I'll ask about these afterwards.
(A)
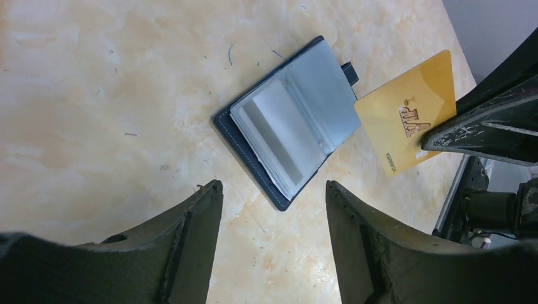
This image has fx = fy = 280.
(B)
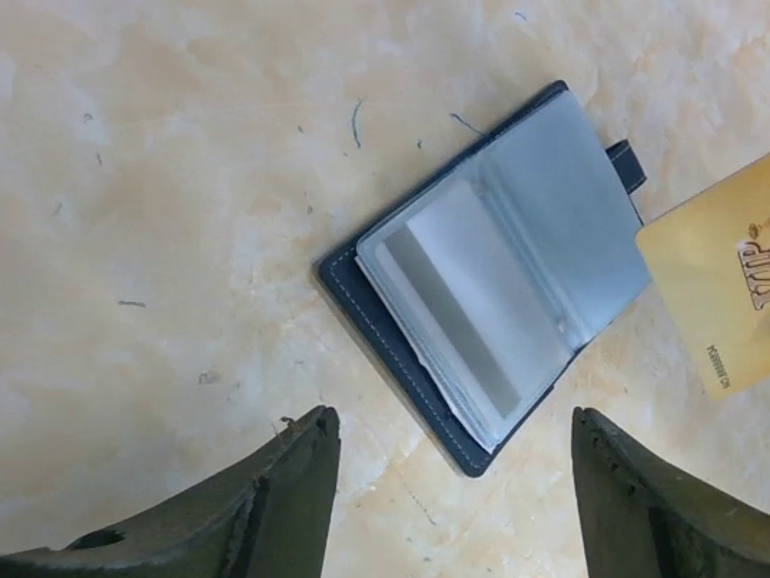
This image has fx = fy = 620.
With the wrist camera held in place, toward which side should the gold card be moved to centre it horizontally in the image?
Left.
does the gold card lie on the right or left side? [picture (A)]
Right.
